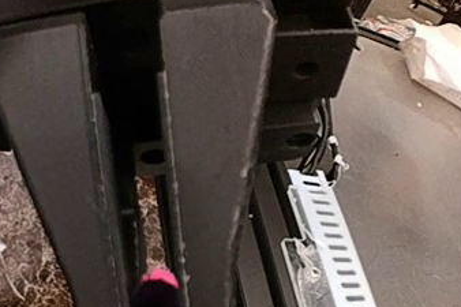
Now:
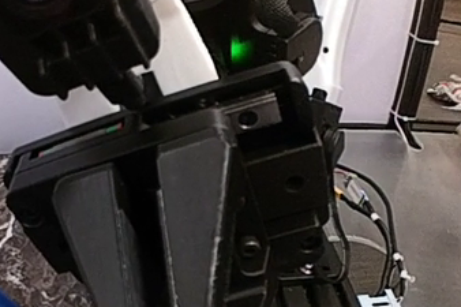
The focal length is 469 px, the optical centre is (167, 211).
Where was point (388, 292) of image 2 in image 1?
[319, 173]
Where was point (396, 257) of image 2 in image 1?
[331, 140]
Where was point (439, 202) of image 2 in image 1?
[375, 103]
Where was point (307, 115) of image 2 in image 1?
moved
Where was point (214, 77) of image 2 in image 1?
moved
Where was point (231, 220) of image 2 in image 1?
moved
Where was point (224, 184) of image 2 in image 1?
moved
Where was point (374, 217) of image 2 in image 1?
hidden
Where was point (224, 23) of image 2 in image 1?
out of view
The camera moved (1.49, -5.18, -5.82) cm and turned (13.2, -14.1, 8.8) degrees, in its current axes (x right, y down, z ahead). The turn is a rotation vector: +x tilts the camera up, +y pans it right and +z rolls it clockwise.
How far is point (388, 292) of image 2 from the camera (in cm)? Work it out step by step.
Match in image 1: (319, 173)
Lens distortion: too large to triangulate
Estimated depth ≈ 41.0 cm
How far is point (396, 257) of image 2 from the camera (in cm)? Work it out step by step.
Match in image 1: (331, 140)
Lens distortion: too large to triangulate
Estimated depth ≈ 43.4 cm
